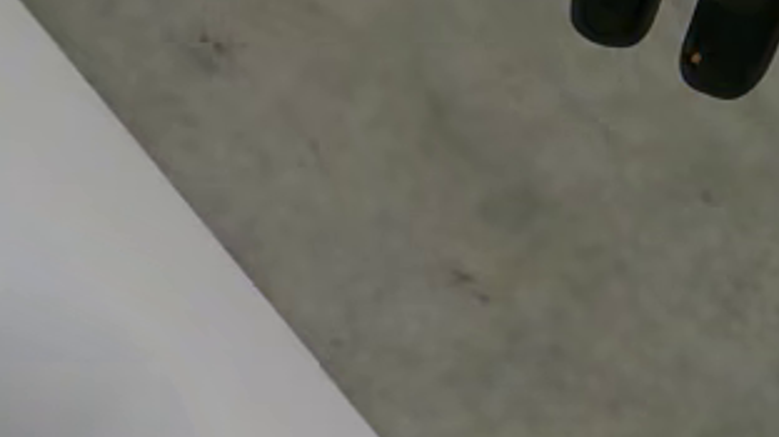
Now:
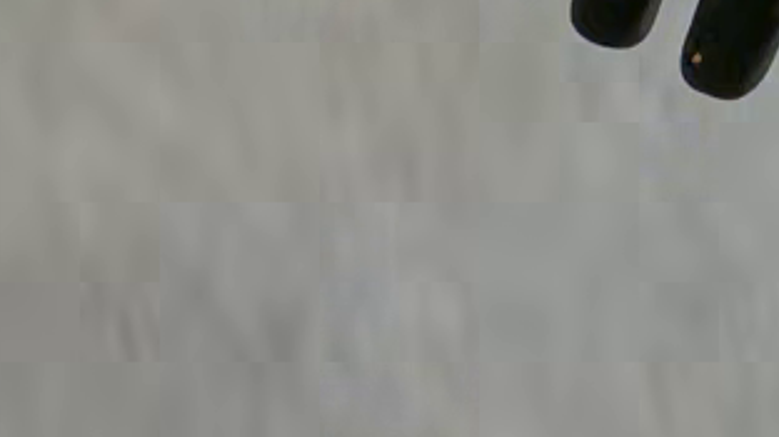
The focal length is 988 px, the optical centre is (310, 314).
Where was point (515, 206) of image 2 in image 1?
out of view
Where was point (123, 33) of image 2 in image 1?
out of view
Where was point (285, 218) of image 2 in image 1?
out of view
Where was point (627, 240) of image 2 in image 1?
out of view
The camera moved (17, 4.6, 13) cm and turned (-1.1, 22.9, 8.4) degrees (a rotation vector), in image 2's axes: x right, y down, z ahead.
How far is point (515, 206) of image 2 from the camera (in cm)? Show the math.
Same point in image 1: out of view, so can't triangulate
Estimated depth ≈ 56.8 cm
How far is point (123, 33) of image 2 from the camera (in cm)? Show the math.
Same point in image 1: out of view, so can't triangulate
Estimated depth ≈ 49.2 cm
